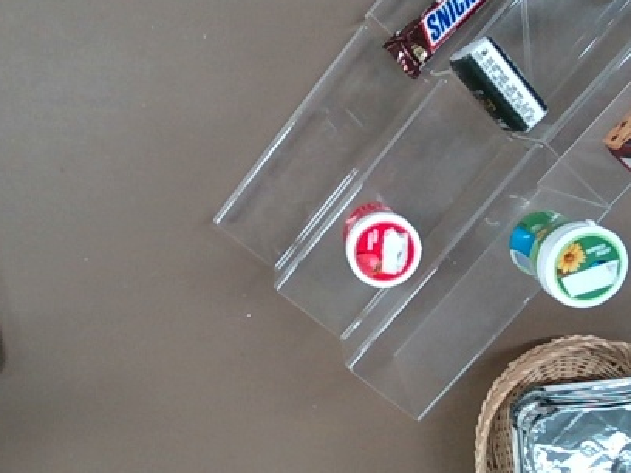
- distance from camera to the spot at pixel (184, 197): 58.5 cm
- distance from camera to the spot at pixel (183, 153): 57.7 cm
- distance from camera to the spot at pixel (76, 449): 63.3 cm
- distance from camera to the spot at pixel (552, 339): 61.5 cm
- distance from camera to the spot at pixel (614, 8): 54.5 cm
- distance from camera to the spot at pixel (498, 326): 53.3 cm
